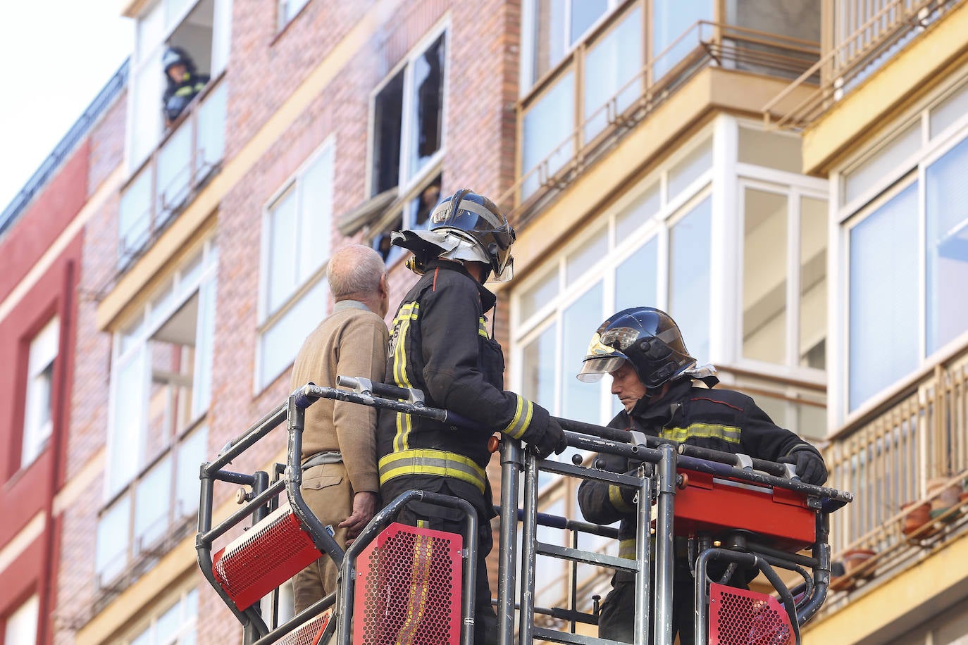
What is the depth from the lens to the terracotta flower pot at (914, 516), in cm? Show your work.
Edges: (911, 502), (911, 534)
True size across the view ~ 20.0 cm
Apparent size = 534 - 502 = 32 px
Focal length ~ 3540 px
Distance = focal length * true size / apparent size = 3540 * 20.0 / 32 = 2212.5 cm
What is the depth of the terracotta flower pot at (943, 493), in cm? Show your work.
Edges: (926, 492), (961, 492)
True size across the view ~ 21.4 cm
Apparent size = 961 - 926 = 35 px
Distance = focal length * true size / apparent size = 3540 * 21.4 / 35 = 2164.5 cm
